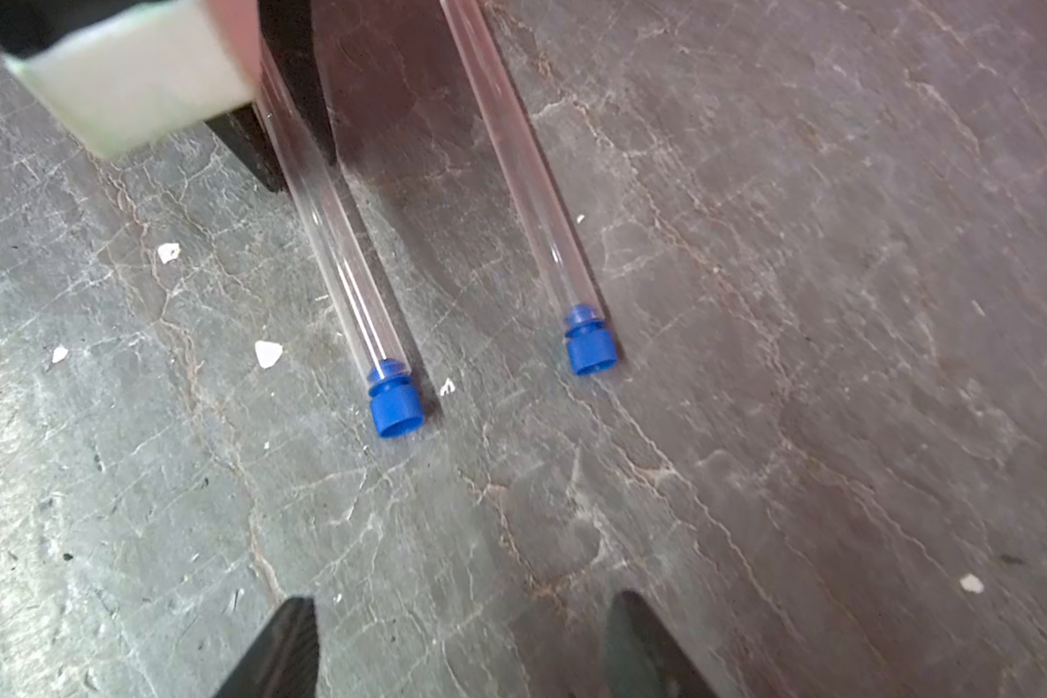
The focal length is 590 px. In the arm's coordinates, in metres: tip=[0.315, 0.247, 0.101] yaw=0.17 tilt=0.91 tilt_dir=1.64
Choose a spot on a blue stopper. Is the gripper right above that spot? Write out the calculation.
Blue stopper: pixel (396, 402)
Going straight down, the gripper lands at: (419, 624)
Offset right in the picture ≈ -0.010 m
Offset up in the picture ≈ 0.058 m
Picture right, in the arm's axes = (cos(yaw), sin(yaw)) = (cos(0.17), sin(0.17)) = (0.986, 0.169)
Picture up, in the arm's axes = (-sin(yaw), cos(yaw)) = (-0.169, 0.986)
Move = offset right · picture right + offset up · picture up = -0.010 · (0.986, 0.169) + 0.058 · (-0.169, 0.986) = (-0.020, 0.055) m
New position = tip + move = (0.315, 0.247) + (-0.020, 0.055) = (0.295, 0.302) m
Distance to move = √((-0.020)² + 0.055²) = 0.059 m
Lined up (within 0.02 m)? 0.059 ≥ 0.02, so no
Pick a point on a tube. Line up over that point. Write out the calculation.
Tube: pixel (591, 343)
Going straight down, the gripper lands at: (419, 624)
Offset right in the picture ≈ 0.052 m
Offset up in the picture ≈ 0.077 m
Picture right, in the arm's axes = (cos(yaw), sin(yaw)) = (cos(0.17), sin(0.17)) = (0.986, 0.169)
Picture up, in the arm's axes = (-sin(yaw), cos(yaw)) = (-0.169, 0.986)
Move = offset right · picture right + offset up · picture up = 0.052 · (0.986, 0.169) + 0.077 · (-0.169, 0.986) = (0.038, 0.085) m
New position = tip + move = (0.315, 0.247) + (0.038, 0.085) = (0.353, 0.332) m
Distance to move = √(0.038² + 0.085²) = 0.093 m
Lined up to begin with (within 0.02 m)? 0.093 ≥ 0.02, so no
